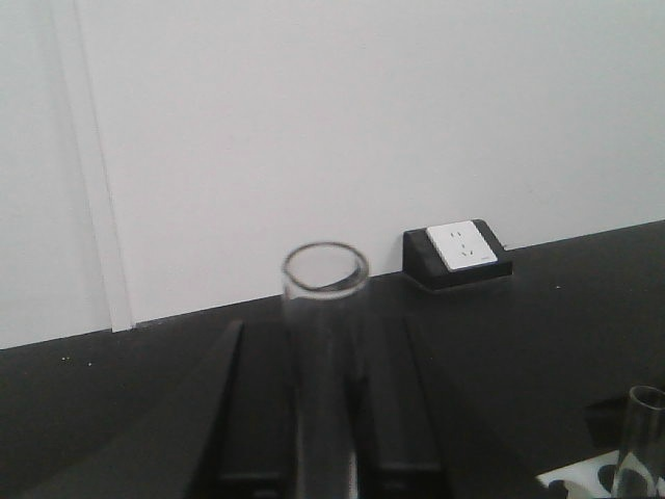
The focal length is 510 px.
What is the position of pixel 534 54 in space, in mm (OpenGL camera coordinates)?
(338, 273, -816)

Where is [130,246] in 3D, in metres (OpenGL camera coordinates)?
(-0.249, -0.026, -0.676)

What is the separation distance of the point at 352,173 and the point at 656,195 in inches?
25.60

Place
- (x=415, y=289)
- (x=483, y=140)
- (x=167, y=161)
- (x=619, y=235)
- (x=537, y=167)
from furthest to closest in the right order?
(x=619, y=235), (x=537, y=167), (x=483, y=140), (x=415, y=289), (x=167, y=161)

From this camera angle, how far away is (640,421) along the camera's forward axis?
0.374 metres

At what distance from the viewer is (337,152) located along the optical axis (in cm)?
74.4

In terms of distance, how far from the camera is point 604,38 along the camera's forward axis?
854 mm

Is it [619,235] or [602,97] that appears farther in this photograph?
[619,235]

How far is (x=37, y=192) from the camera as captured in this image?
61.8 centimetres

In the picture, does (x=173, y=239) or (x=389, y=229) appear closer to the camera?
(x=173, y=239)

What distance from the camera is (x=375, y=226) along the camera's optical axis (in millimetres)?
804

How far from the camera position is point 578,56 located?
846mm

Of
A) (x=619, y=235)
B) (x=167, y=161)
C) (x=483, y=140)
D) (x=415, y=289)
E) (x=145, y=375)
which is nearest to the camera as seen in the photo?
(x=145, y=375)

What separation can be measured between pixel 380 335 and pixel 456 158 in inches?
29.75

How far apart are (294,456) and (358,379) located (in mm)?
20

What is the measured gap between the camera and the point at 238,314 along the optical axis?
721 millimetres

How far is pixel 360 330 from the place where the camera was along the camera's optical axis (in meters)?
0.098

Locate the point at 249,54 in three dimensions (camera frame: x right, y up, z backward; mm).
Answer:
(-90, 222, -662)

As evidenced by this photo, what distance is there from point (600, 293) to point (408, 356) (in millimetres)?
745

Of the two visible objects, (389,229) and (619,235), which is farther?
(619,235)

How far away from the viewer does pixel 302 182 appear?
0.739 m

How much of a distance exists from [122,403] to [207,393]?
0.511 metres
